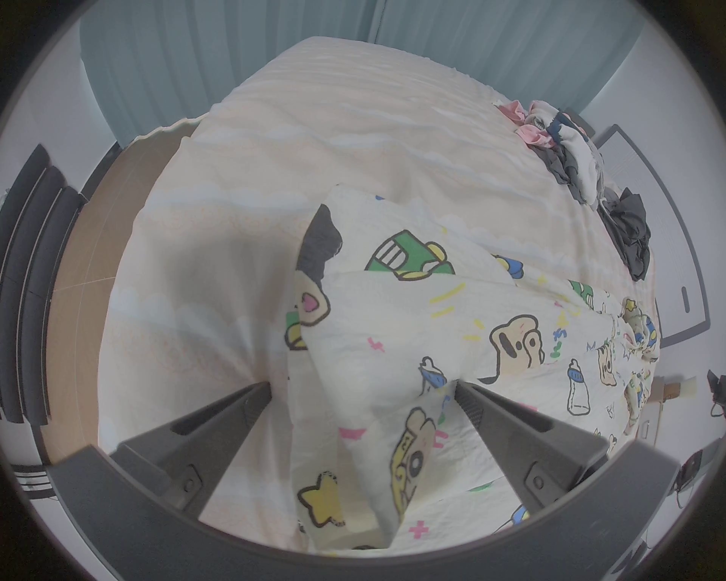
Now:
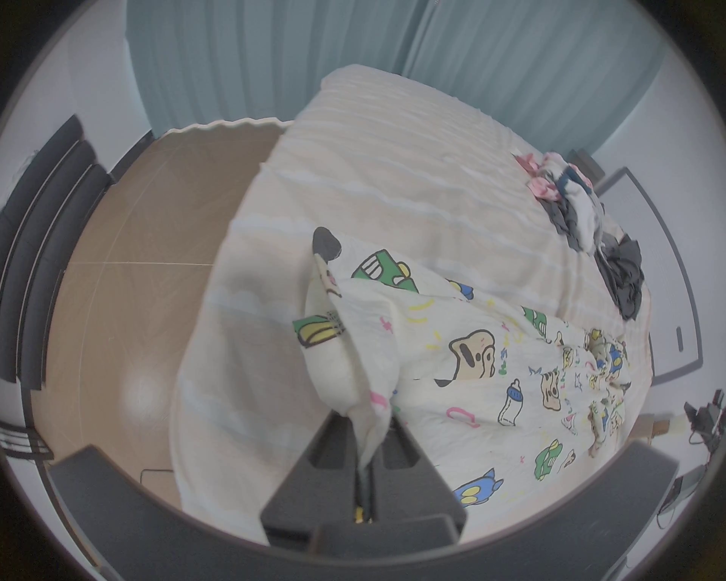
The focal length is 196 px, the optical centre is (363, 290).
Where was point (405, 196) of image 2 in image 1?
[351, 134]
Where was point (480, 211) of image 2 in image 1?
[460, 149]
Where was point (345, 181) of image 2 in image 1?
[269, 129]
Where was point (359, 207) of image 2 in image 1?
[282, 152]
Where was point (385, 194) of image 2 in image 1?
[322, 134]
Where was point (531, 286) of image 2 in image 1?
[539, 238]
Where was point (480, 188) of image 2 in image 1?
[457, 127]
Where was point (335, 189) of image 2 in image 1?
[255, 139]
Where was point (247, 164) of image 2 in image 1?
hidden
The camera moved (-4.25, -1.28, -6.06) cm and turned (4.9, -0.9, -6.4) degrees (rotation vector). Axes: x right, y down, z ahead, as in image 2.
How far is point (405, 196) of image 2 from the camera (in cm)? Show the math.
In image 1: (351, 134)
Lens distortion: too large to triangulate
Estimated depth ≈ 21.2 cm
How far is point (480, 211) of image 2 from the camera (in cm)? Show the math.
In image 1: (460, 149)
Lens distortion: too large to triangulate
Estimated depth ≈ 24.0 cm
